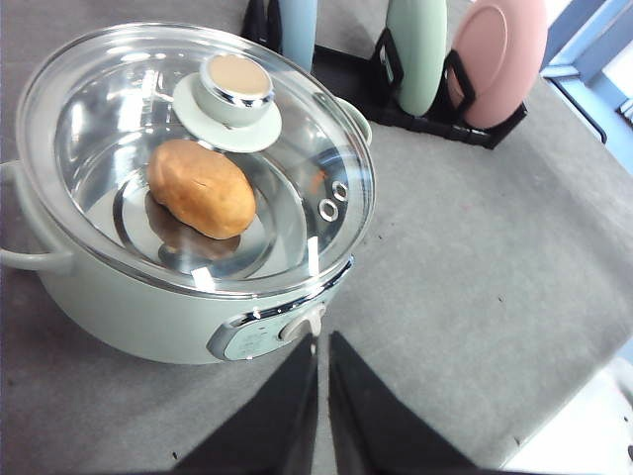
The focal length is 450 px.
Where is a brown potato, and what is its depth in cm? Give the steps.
Location: (205, 190)
Edge pixels: (150, 158), (253, 217)
Size in pixels = √((253 - 150)² + (217 - 158)²) = 119 px
Physical size ≈ 9.0 cm
Distance from the camera = focal length × physical size / size in pixels = 450 × 9.0 / 119 = 34.0 cm
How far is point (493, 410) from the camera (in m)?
0.457
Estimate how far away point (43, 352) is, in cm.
33.1
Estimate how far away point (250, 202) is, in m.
0.363
